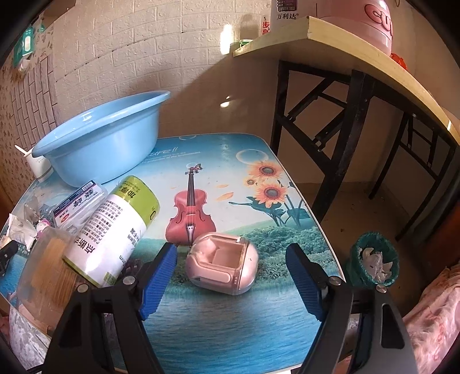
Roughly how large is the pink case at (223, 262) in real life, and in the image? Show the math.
Physical span ≈ 4.5 cm
Edge pixels: (187, 254), (257, 271)
Apparent span = √((257 − 187)² + (271 − 254)²) = 72 px
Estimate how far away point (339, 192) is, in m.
1.04
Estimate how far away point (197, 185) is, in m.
0.20
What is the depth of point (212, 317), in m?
0.10
